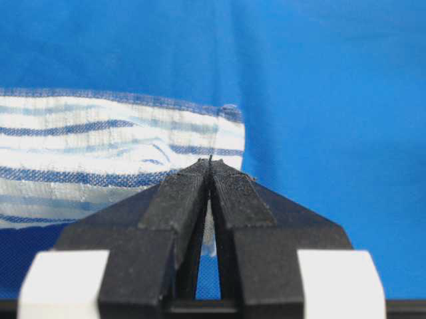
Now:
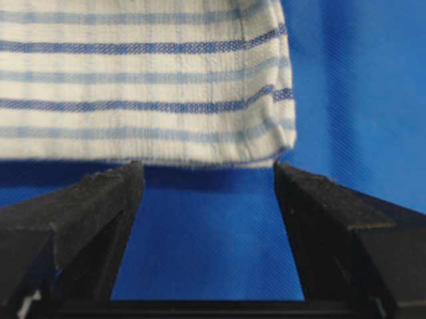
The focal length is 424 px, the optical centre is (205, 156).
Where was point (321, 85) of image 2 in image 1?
hidden
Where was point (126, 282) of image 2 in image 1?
out of view
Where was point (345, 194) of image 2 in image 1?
on the gripper
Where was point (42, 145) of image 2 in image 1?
out of view
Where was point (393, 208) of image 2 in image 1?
on the gripper
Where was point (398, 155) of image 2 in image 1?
out of view
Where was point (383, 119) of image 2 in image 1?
hidden
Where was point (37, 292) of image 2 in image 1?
on the gripper
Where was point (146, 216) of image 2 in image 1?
out of view
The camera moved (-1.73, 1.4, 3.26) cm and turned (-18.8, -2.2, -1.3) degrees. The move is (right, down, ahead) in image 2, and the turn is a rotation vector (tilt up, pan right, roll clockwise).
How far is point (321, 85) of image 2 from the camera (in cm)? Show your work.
Match in image 1: hidden, so can't triangulate
Depth by eye ≈ 18.9 cm
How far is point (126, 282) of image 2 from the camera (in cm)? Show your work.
Match in image 1: out of view, so can't triangulate
Depth by eye ≈ 17.8 cm
